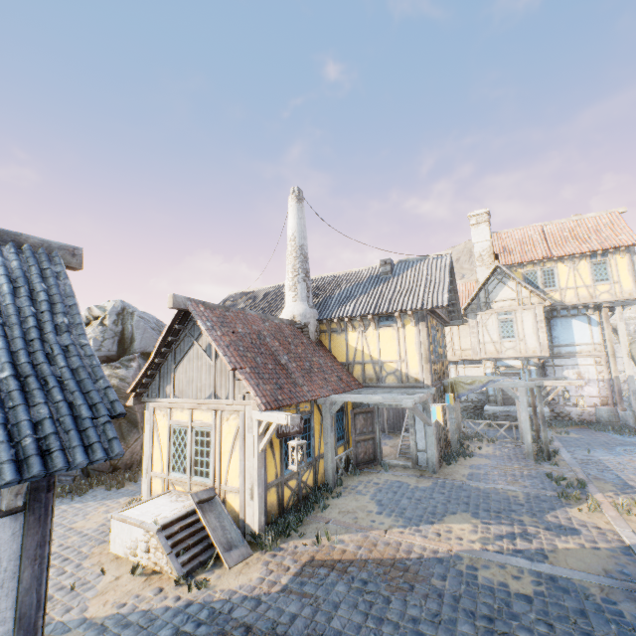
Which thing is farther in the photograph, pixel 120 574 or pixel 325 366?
pixel 325 366

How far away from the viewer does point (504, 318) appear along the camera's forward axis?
65.9 ft

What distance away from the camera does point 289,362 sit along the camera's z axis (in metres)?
9.94

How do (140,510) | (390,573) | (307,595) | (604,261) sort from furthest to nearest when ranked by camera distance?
1. (604,261)
2. (140,510)
3. (390,573)
4. (307,595)

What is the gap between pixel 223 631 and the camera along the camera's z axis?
4.79 m

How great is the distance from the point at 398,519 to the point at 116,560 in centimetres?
641

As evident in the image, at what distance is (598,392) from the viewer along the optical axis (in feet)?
60.1

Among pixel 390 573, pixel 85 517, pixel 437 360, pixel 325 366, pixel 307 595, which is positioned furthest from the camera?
pixel 437 360

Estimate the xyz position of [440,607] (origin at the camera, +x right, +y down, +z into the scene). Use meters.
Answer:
(1.97, 4.64, 5.10)

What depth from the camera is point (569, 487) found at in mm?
9523

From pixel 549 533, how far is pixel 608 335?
647 inches

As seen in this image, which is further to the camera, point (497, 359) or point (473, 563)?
point (497, 359)

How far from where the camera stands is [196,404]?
8.49 meters

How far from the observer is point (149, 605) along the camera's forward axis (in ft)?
17.6

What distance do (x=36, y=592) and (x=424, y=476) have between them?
10315mm

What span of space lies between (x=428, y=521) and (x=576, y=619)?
3.35 meters

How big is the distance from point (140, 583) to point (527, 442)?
13.3 metres

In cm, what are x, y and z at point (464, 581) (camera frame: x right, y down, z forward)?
(262, 471, 568)

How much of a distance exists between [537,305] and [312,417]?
16.9 meters

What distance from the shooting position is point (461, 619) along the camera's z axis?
15.9 feet

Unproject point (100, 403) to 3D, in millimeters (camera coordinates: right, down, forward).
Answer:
(-2662, 1054, 3898)

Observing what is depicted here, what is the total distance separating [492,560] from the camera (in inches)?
246
